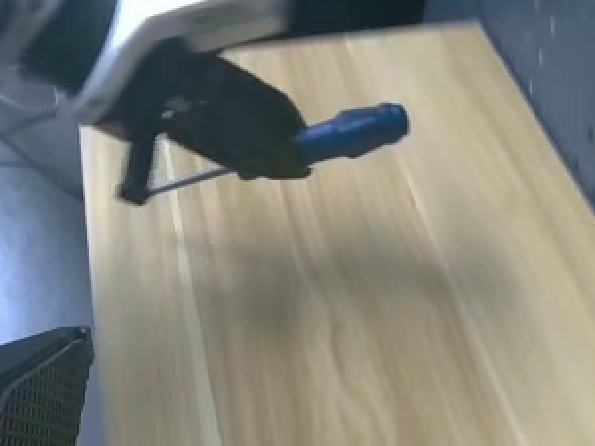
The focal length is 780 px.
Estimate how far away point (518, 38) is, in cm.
52.6
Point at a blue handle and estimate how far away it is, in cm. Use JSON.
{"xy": [356, 131], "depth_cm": 35.1}
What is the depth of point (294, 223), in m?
0.445
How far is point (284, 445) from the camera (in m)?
0.359
